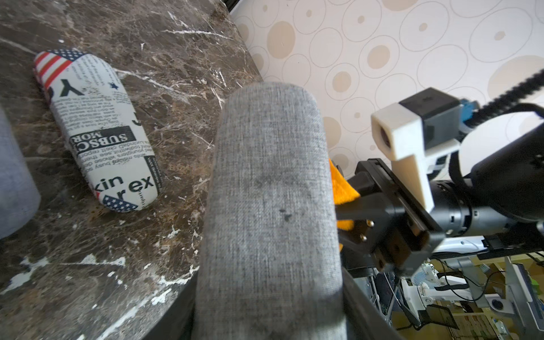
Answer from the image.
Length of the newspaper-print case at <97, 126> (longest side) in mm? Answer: 159 millimetres
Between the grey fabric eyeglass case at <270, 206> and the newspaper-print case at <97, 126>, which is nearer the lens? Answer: the grey fabric eyeglass case
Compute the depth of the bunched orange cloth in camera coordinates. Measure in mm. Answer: 172 millimetres
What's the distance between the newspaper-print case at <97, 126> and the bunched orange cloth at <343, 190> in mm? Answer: 230 millimetres
